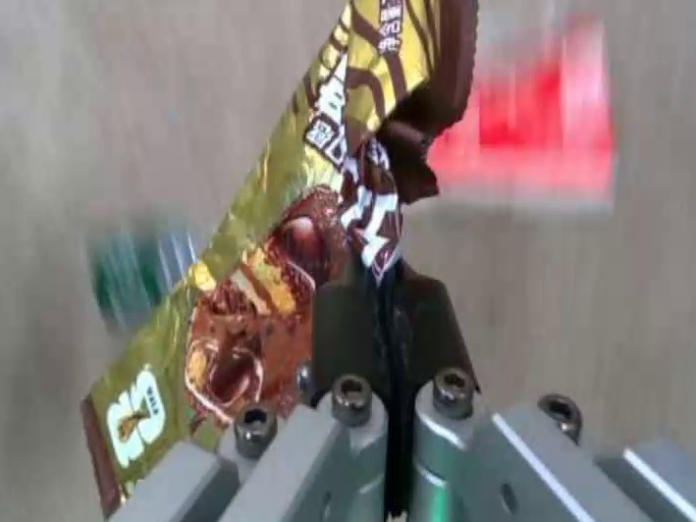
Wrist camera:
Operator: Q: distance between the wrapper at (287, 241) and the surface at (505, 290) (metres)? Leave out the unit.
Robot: 0.238
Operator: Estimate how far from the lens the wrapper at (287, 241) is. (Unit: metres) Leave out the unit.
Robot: 0.143
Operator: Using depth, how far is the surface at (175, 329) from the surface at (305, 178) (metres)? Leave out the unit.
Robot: 0.067
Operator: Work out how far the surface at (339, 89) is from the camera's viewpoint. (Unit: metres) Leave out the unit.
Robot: 0.132
